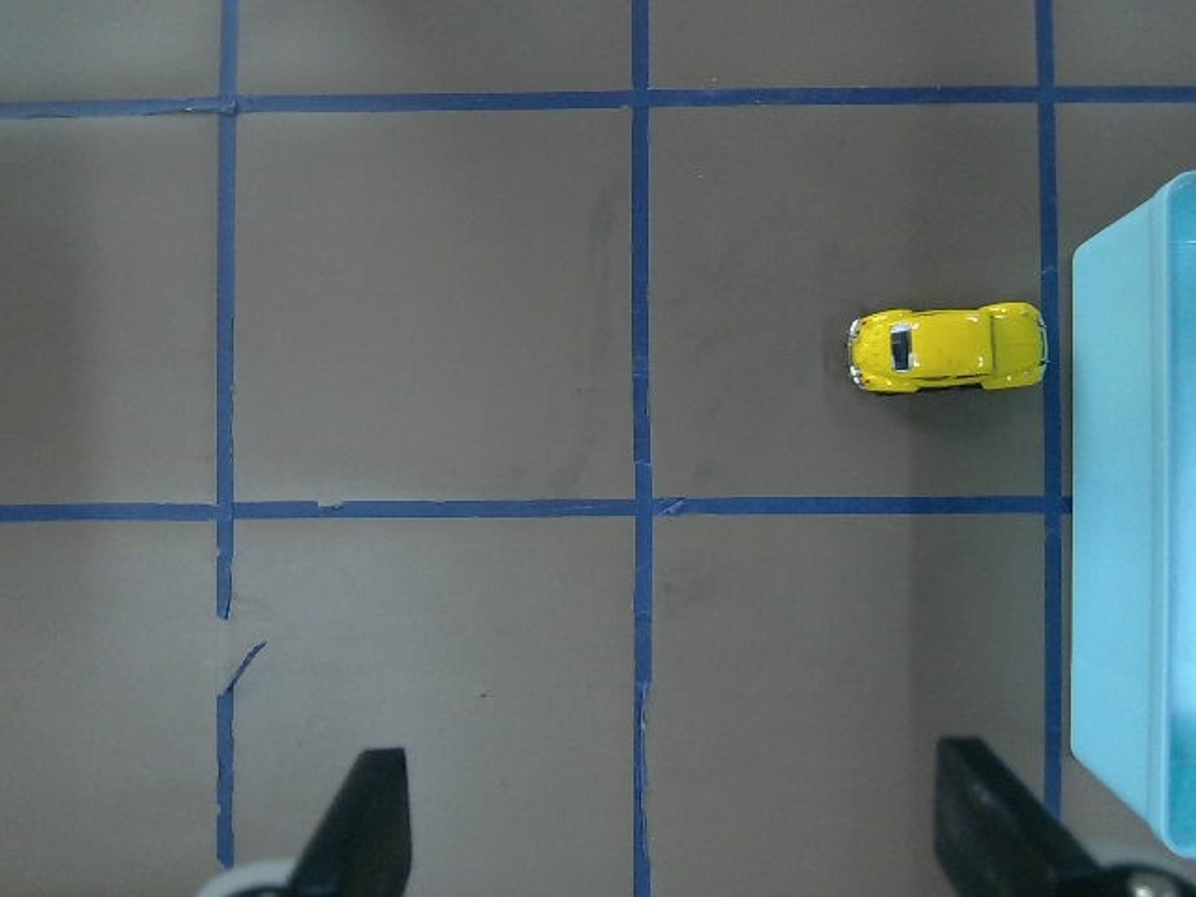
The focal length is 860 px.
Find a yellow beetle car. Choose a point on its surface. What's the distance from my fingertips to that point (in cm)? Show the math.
Where the fingertips would meet: pixel (667, 767), depth ~ 16.0 cm
Yellow beetle car: pixel (991, 346), depth ~ 47.3 cm
Forward = object depth - fingertip depth = 47.3 - 16.0 = 31.3 cm
Right of the fingertips ~ 19.8 cm
Down from the fingertips ~ -11.3 cm
Straight-line distance = sqrt(forward**2 + right**2 + down**2) = sqrt(31.3**2 + 19.8**2 + (-11.3)**2) = 38.7 cm
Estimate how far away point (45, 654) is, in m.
0.51
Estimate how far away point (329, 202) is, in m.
0.51
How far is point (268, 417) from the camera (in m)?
0.51
